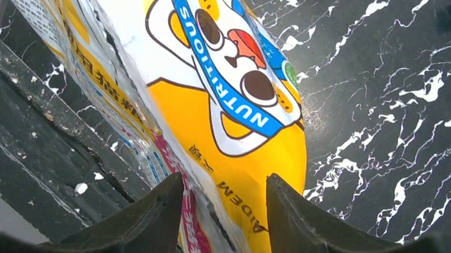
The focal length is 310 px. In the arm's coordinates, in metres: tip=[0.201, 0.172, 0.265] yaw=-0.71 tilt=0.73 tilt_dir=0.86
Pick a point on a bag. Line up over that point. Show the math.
Bag: at (168, 53)
Where the gripper would land: (223, 179)
Gap right in the picture: about -0.027 m
Gap up in the picture: about 0.060 m
Picture right, in the arm's axes = (cos(yaw), sin(yaw)) = (cos(-0.71), sin(-0.71)) = (0.758, -0.652)
Picture up, in the arm's axes = (-sin(yaw), cos(yaw)) = (0.652, 0.758)
Move = gap right * picture right + gap up * picture up = -0.027 * (0.758, -0.652) + 0.060 * (0.652, 0.758) = (0.019, 0.063) m
Goal = tip + move = (0.201, 0.172) + (0.019, 0.063) = (0.220, 0.235) m
Distance to move = sqrt(0.019^2 + 0.063^2) = 0.066 m
Lined up already (within 0.02 m)? 0.066 >= 0.02, so no
